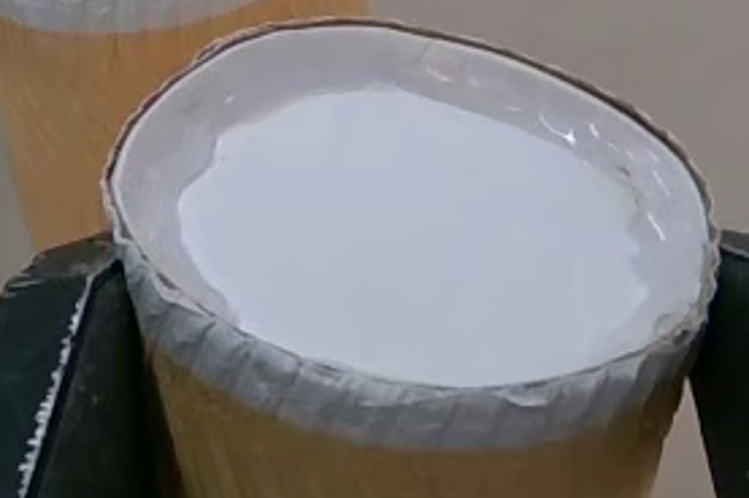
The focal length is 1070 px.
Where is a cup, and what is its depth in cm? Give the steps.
Location: (417, 263)
Edge pixels: (133, 294), (659, 462)
Size in pixels = √((659 − 133)² + (462 − 294)²) = 552 px
True size ≈ 4.6 cm
Distance from the camera = focal length × true size / size in pixels = 1070 × 4.6 / 552 = 8.9 cm
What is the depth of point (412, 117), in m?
0.108
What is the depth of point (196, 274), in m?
0.085
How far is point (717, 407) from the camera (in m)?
0.092
